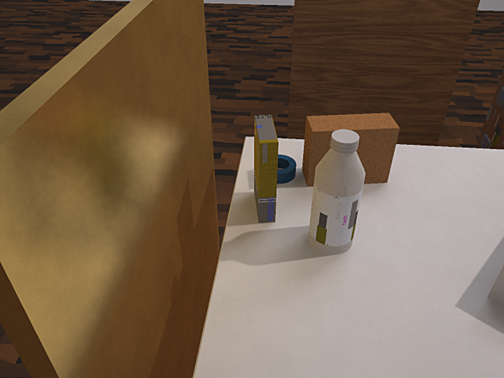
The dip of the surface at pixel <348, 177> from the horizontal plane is 63 degrees.
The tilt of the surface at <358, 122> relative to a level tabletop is 0 degrees.
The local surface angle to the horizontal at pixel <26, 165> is 90 degrees.
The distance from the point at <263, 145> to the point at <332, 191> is 10.0 centimeters.
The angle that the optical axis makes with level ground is 37 degrees.
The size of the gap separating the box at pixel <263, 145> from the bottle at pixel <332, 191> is 4.9 centimeters.
